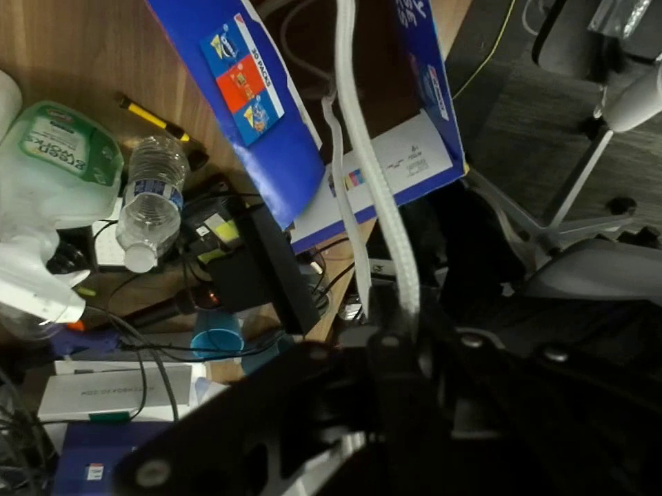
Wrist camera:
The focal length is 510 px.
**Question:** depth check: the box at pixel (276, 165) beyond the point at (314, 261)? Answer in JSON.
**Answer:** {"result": false}

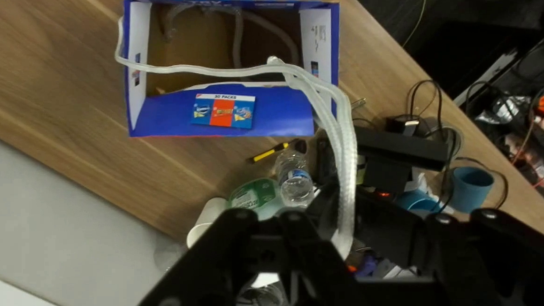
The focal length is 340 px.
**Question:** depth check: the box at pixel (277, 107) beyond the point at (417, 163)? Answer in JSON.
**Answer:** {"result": false}

